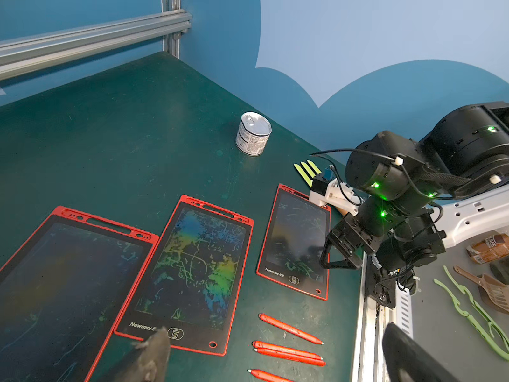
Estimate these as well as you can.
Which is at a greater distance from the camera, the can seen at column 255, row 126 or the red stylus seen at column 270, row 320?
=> can
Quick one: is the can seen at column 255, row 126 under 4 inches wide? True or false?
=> True.
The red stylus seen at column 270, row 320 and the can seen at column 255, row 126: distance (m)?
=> 0.368
